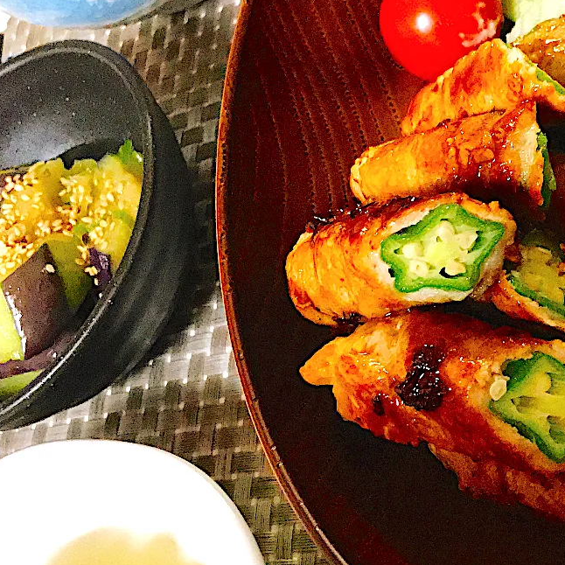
1. Tell me if the simmered eggplant at column 37, row 302 is nearer to the camera than 7 in.
no
2. Tell me the distance from the viewpoint to the meat-wrapped okra roll at column 477, row 389. No need to be exact.
In camera coordinates, the meat-wrapped okra roll at column 477, row 389 has a depth of 10 in.
3. The cherry tomato at column 438, row 13: more than 20 in from the lens or not?
no
